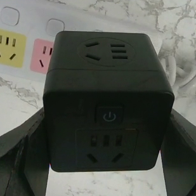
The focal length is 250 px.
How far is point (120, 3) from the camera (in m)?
0.25
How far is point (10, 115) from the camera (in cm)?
29.9
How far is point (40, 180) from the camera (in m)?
0.11
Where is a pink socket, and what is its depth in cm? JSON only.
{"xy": [40, 56], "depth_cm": 24.1}
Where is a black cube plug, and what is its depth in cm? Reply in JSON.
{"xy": [108, 102], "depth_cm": 10.6}
